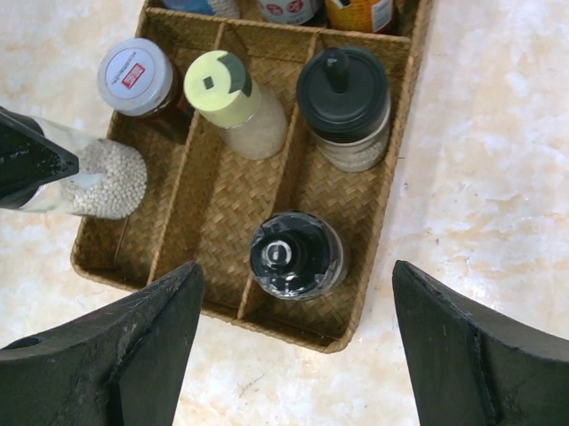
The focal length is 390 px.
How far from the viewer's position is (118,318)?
91mm

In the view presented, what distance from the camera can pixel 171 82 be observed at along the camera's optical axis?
0.316 m

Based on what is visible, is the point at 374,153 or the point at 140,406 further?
the point at 374,153

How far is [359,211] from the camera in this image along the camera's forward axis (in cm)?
34.8

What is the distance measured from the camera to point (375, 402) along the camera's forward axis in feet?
1.065

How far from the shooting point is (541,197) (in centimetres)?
31.2

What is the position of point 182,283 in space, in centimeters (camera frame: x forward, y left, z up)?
(12.4, 3.2, -2.2)

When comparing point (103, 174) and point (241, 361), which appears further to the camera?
point (241, 361)

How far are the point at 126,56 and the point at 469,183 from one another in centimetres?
30.7

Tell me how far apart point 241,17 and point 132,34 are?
13.2 centimetres

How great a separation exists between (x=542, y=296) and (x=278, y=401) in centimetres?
24.5

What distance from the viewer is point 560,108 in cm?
31.8

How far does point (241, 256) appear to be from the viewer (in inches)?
14.60

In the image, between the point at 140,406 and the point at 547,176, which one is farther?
the point at 547,176

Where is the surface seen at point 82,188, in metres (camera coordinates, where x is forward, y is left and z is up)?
(0.286, 0.146, 0.018)

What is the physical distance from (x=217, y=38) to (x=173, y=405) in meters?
0.305

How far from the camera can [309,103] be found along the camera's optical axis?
0.259 metres

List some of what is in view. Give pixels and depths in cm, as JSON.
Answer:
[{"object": "black bottle", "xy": [297, 253], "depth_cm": 21.6}]
